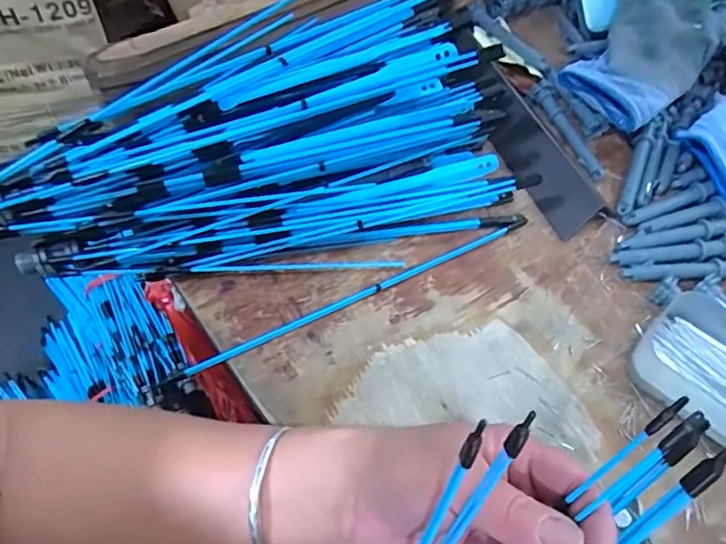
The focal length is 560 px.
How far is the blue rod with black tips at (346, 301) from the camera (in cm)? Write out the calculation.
Endpoints: (170, 382), (524, 220)
Physical size: about 25.2 cm
Apparent size = sqrt((524 - 170)^2 + (382 - 220)^2) = 389 px
Depth = focal length * physical size / apparent size = 560 * 25.2 / 389 = 36.3 cm
